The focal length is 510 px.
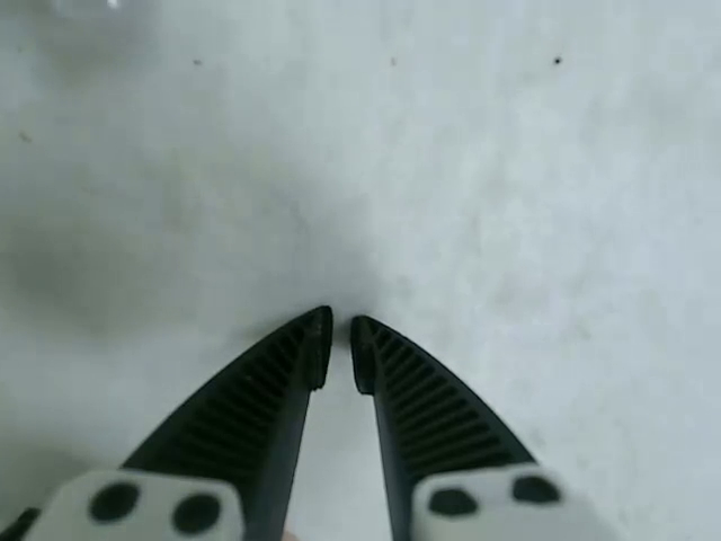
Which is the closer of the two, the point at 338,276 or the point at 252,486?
the point at 252,486

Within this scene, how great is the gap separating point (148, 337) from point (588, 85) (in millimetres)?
138

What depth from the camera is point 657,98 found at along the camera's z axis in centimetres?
13.5

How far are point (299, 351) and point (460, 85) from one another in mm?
78

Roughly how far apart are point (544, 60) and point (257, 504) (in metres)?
0.12

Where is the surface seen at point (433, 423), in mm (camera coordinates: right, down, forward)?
(12, 29, 96)

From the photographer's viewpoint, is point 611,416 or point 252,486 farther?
point 611,416

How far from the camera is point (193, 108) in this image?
12.6 cm

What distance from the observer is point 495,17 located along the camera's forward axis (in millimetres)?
126

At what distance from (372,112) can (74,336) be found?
103 millimetres

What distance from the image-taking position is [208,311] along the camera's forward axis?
143 millimetres

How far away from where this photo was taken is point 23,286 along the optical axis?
0.449 ft

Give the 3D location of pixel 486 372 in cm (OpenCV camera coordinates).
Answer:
(3.6, 3.2, 15.9)

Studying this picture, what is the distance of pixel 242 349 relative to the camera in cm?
14.8

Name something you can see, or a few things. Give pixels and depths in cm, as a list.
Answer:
- tabletop [508,169]: 13.8 cm

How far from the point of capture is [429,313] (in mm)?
150

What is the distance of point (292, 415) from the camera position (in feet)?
0.34

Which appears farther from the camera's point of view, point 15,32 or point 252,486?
point 15,32
